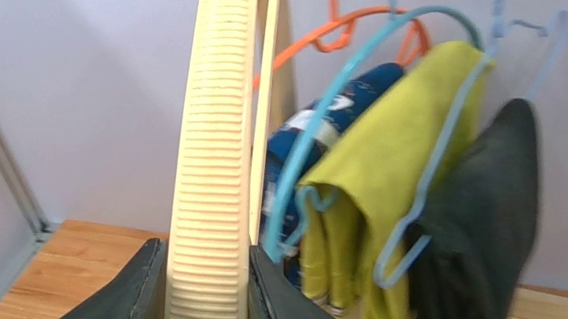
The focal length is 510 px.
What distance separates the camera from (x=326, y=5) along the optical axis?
656 mm

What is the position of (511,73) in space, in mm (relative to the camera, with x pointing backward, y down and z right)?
(-662, -102, 269)

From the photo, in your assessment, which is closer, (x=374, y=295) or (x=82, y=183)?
(x=374, y=295)

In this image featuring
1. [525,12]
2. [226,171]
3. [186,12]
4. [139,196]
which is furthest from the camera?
[139,196]

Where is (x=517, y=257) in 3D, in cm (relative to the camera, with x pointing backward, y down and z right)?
(-56.9, 10.5, 24.3)

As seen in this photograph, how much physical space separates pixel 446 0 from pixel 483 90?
11.4 cm

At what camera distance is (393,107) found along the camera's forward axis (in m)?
0.505

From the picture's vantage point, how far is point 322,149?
51.0cm

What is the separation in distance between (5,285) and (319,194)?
0.772m

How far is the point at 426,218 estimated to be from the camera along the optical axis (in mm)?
461

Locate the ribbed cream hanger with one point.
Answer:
[211, 148]

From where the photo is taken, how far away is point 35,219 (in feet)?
3.423

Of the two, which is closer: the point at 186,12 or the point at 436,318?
the point at 436,318

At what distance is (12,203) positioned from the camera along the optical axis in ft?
3.253

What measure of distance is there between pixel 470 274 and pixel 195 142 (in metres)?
0.417

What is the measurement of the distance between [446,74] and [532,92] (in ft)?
0.503

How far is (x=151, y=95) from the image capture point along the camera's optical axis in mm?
797

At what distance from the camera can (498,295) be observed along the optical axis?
52.6cm
